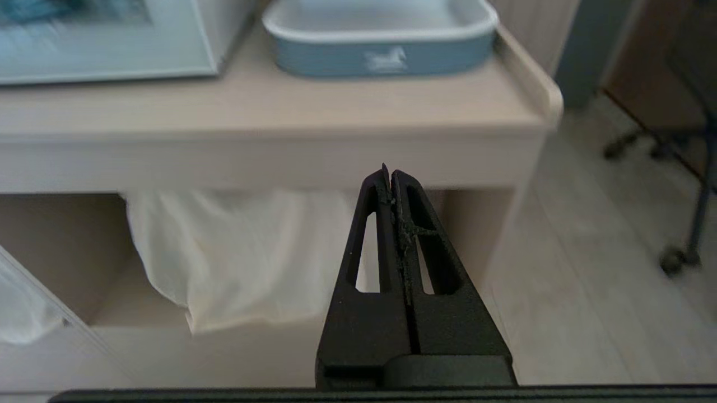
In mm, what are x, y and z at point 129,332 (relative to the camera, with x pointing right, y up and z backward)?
(-499, -282, -777)

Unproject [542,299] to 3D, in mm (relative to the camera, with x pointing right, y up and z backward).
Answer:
(596, -319, -1180)

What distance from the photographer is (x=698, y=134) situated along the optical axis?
1355mm

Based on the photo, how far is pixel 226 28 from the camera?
0.536 metres

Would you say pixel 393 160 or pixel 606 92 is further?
pixel 606 92

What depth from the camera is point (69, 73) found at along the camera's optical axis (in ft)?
1.609

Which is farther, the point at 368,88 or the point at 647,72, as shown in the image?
the point at 647,72

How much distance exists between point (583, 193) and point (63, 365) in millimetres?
1809

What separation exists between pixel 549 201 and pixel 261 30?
127.1cm

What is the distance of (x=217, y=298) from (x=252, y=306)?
76mm

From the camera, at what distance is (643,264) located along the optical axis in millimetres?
1256

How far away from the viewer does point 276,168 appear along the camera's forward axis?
0.453m

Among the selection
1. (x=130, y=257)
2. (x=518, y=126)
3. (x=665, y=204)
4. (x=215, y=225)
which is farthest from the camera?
(x=665, y=204)

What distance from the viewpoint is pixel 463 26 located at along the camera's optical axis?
60.8cm

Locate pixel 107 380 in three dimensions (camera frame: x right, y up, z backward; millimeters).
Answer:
(-658, -467, -937)

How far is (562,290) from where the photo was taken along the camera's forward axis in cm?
120.0

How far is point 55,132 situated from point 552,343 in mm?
1257

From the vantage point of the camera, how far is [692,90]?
4.291ft

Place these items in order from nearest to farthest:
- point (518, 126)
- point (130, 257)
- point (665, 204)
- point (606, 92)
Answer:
point (518, 126)
point (130, 257)
point (665, 204)
point (606, 92)

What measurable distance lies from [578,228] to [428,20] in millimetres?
1084

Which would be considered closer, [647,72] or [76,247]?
[76,247]

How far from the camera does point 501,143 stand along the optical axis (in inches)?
16.83

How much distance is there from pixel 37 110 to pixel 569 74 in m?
2.195
